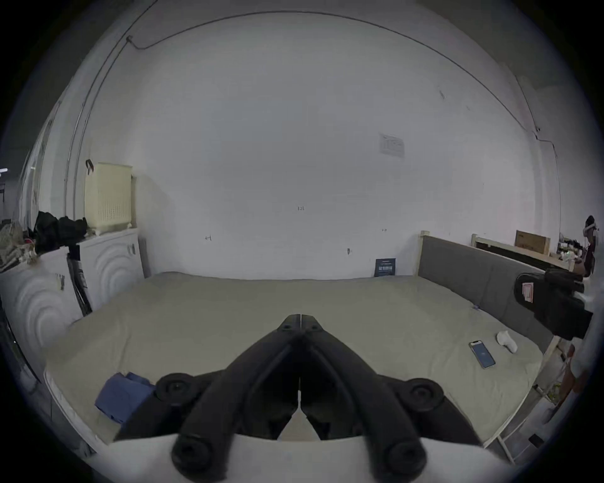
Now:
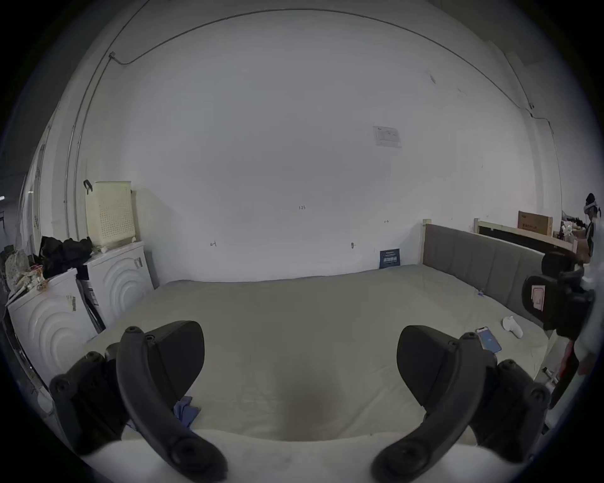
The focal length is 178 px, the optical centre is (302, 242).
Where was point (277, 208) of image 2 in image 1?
[276, 206]
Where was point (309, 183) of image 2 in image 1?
[310, 185]
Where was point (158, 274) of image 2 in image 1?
[149, 264]
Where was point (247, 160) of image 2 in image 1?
[250, 157]
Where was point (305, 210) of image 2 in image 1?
[304, 211]
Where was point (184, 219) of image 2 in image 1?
[181, 209]
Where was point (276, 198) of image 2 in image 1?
[276, 197]
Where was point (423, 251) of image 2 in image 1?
[419, 262]
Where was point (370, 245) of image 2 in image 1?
[366, 253]
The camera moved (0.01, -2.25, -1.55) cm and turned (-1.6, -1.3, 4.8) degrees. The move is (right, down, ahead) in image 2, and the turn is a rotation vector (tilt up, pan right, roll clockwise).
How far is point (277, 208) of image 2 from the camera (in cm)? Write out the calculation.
Same point in image 1: (276, 206)
Lens distortion: small
With the camera's turn undone = (276, 206) rotated by (1.6, 1.3, -4.8) degrees = (277, 203)
Disparity in y = 203 - 208 = -5 px, too small to triangulate
Depth by eye ≈ 113.2 cm
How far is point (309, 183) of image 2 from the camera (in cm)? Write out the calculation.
Same point in image 1: (310, 185)
Lens distortion: small
With the camera's turn undone = (310, 185) rotated by (1.6, 1.3, -4.8) degrees = (309, 179)
Disparity in y = 179 - 183 = -4 px, too small to triangulate
Depth by eye ≈ 111.1 cm
